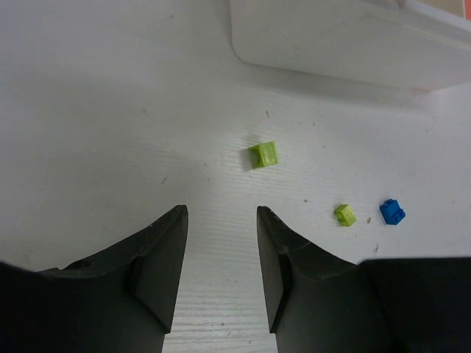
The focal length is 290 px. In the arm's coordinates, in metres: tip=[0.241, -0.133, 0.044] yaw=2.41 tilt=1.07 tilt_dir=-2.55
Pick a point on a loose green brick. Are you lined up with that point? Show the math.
Loose green brick: at (264, 154)
Spot straight below the gripper: (201, 212)
Offset right in the picture ≈ 0.040 m
Offset up in the picture ≈ 0.040 m
Picture right, in the arm's axes = (cos(yaw), sin(yaw)) = (cos(2.41), sin(2.41)) = (-0.744, 0.668)
Picture up, in the arm's axes = (-sin(yaw), cos(yaw)) = (-0.668, -0.744)
Move = offset right × picture right + offset up × picture up = 0.040 × (-0.744, 0.668) + 0.040 × (-0.668, -0.744) = (-0.056, -0.003) m
New position = tip + move = (0.241, -0.133) + (-0.056, -0.003) = (0.185, -0.136) m
Distance to move = √((-0.056)² + (-0.003)²) = 0.056 m
Lined up (within 0.02 m)? 0.056 ≥ 0.02, so no
